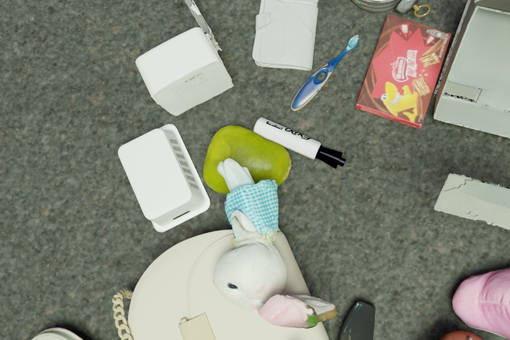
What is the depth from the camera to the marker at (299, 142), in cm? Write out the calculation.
Opposite edges: (254, 124), (344, 163)
Physical size across the view ≈ 12.7 cm
Size in pixels = √((344 - 254)² + (163 - 124)²) = 98 px
Focal length ≈ 510 px
Depth = focal length · physical size / size in pixels = 510 · 12.7 / 98 = 66.1 cm
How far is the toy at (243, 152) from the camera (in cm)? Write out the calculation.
Opposite edges: (204, 162), (291, 161)
Physical size across the view ≈ 11.1 cm
Size in pixels = √((291 - 204)² + (162 - 161)²) = 87 px
Depth = focal length · physical size / size in pixels = 510 · 11.1 / 87 = 65.1 cm
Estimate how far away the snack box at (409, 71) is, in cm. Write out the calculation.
Opposite edges: (419, 23), (387, 118)
Physical size across the view ≈ 13.2 cm
Size in pixels = √((419 - 387)² + (118 - 23)²) = 100 px
Depth = focal length · physical size / size in pixels = 510 · 13.2 / 100 = 67.3 cm
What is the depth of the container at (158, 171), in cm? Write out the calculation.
Opposite edges: (143, 134), (183, 222)
Physical size across the view ≈ 12.4 cm
Size in pixels = √((183 - 143)² + (222 - 134)²) = 97 px
Depth = focal length · physical size / size in pixels = 510 · 12.4 / 97 = 65.2 cm
